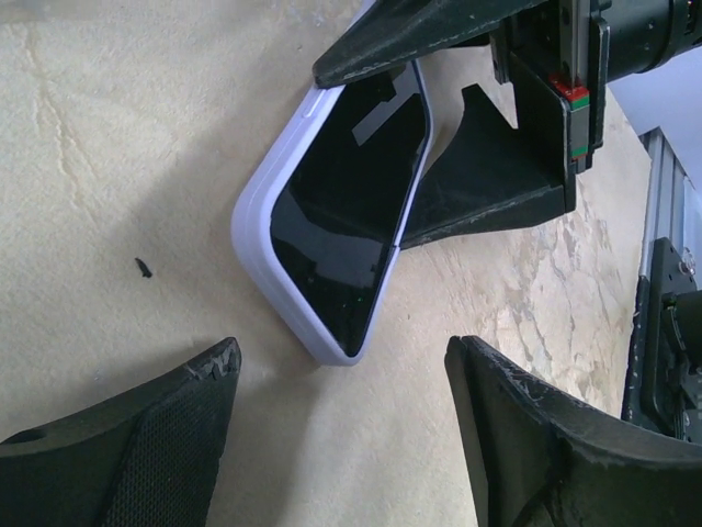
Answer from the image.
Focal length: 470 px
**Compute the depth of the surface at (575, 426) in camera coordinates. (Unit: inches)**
Roughly 3.1 in from the viewpoint.

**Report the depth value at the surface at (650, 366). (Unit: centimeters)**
Around 33.4 cm.

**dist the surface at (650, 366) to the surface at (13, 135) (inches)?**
I get 15.3 in.

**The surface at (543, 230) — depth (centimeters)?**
Close to 31.1 cm.

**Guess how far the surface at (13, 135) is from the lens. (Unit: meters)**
It's about 0.136 m away.

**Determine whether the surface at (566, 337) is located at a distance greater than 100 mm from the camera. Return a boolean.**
true

